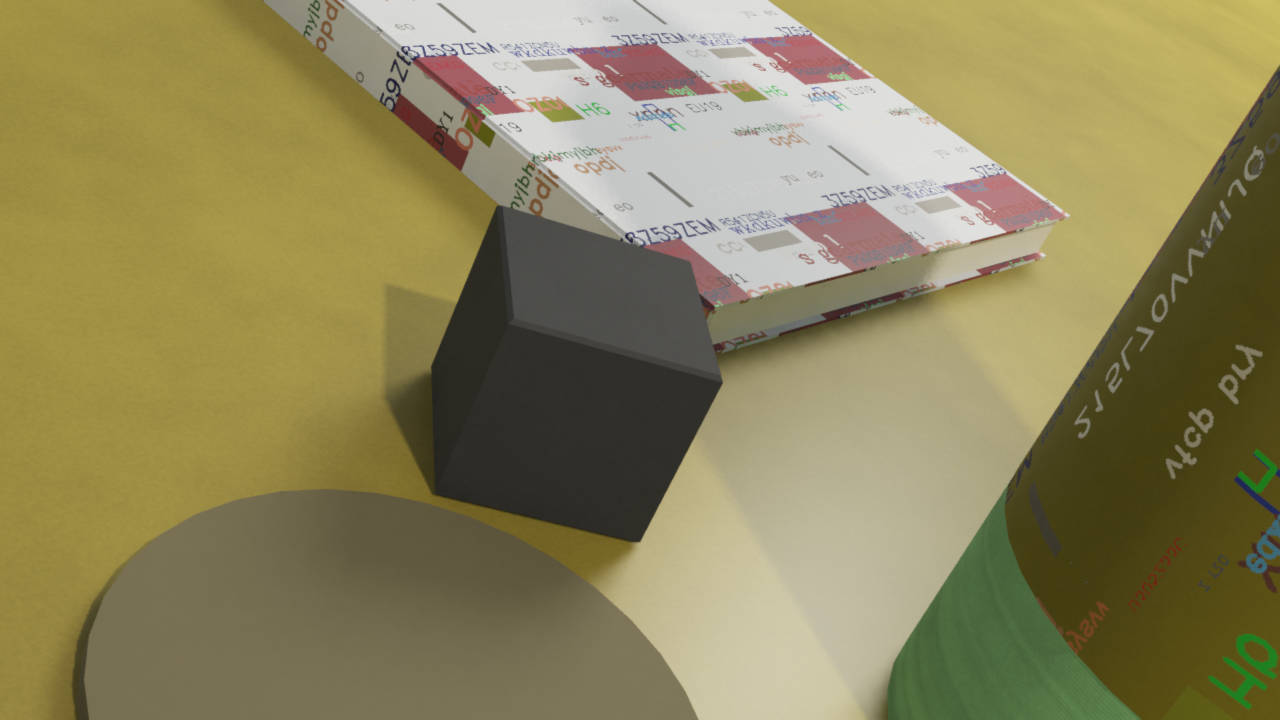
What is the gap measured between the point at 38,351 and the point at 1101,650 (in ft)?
0.543

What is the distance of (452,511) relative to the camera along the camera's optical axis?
269 millimetres

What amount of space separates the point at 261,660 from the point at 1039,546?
110mm

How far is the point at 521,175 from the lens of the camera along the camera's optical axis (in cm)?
36.2

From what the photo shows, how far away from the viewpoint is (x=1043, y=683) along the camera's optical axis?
243mm

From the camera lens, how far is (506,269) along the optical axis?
0.272 meters

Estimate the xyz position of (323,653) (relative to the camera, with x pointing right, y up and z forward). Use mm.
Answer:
(-43, -40, 233)

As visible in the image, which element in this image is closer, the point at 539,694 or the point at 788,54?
the point at 539,694

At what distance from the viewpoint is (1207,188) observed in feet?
0.780

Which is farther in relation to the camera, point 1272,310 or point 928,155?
point 928,155

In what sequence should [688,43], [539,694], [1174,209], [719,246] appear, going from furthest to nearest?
1. [1174,209]
2. [688,43]
3. [719,246]
4. [539,694]

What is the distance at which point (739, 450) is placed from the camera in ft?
1.066

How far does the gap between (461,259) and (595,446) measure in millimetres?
81

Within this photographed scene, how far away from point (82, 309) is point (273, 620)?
7.6 centimetres

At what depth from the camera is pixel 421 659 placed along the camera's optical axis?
239mm

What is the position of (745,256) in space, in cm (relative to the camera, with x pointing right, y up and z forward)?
(2.2, 2.2, 36.1)

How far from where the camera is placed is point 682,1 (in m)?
0.476

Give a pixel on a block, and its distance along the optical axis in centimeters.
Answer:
(570,377), 26.6 centimeters
